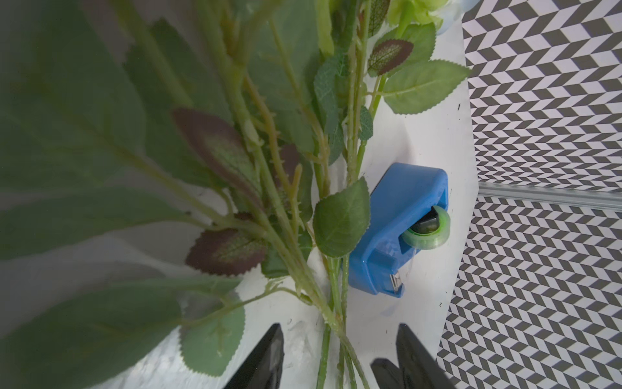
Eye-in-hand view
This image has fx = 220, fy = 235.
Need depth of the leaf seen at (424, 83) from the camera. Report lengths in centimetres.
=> 14.7 centimetres
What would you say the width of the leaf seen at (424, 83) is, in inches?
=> 1.2 inches
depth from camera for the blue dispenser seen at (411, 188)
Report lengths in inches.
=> 7.2 inches
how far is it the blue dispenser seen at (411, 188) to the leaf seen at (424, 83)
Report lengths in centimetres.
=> 7.5 centimetres
